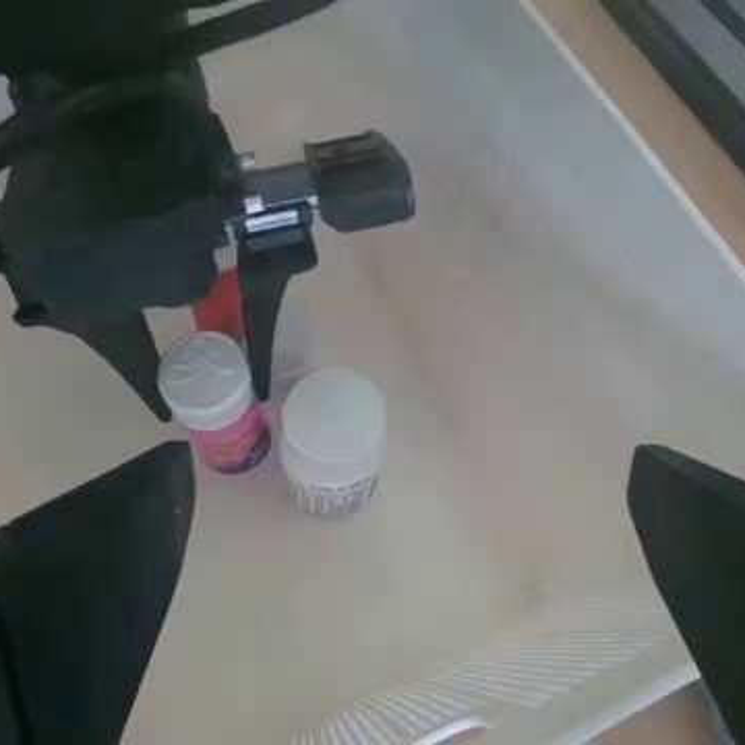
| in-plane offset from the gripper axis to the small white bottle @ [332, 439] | left by 2.0 cm, down by 7.0 cm |
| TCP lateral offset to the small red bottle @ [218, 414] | left by 6.7 cm |
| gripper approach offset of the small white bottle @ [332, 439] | 16.0 cm |
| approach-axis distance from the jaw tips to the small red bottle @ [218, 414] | 15.9 cm |
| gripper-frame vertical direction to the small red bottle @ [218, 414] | down |
